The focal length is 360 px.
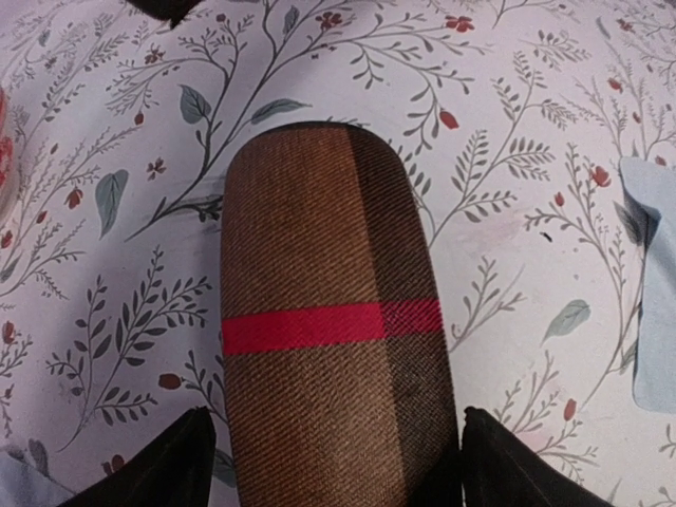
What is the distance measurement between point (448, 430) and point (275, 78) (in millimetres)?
163

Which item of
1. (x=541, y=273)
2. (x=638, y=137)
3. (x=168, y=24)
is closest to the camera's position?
(x=541, y=273)

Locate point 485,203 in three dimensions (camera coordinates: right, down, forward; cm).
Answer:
(6.0, -1.8, 13.5)

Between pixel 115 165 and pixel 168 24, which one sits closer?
pixel 115 165

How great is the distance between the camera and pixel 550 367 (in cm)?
11.3

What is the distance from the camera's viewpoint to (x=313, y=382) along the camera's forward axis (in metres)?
0.08

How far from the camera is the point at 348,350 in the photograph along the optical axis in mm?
83

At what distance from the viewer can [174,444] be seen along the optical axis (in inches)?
2.77

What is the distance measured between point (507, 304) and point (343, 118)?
0.10m

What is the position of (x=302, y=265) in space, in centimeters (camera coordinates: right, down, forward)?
(-0.8, 0.4, 9.0)

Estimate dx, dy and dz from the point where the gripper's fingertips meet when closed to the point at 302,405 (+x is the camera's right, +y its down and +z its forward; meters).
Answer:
(-0.008, -0.015, -0.016)

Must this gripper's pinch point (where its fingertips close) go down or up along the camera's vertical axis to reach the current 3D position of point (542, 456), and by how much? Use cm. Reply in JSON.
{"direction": "down", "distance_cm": 2.5}

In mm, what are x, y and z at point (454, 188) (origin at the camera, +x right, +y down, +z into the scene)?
(48, -24, 138)

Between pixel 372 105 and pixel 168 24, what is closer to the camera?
pixel 372 105

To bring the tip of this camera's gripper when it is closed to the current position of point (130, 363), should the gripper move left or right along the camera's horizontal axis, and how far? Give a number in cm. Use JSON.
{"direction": "left", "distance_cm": 8.0}

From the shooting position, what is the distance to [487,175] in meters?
0.14

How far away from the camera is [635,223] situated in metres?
0.13

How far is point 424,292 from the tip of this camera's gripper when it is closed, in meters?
0.05

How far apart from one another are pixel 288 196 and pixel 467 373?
0.275ft

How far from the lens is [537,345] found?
116 mm

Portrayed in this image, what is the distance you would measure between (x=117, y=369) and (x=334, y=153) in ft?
0.38

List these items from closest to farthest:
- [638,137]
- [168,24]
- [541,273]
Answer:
1. [541,273]
2. [638,137]
3. [168,24]

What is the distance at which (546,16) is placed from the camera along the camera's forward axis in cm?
17.8

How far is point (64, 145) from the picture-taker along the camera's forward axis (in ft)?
0.52

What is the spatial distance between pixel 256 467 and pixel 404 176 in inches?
3.71

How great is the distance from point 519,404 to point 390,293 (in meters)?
0.07
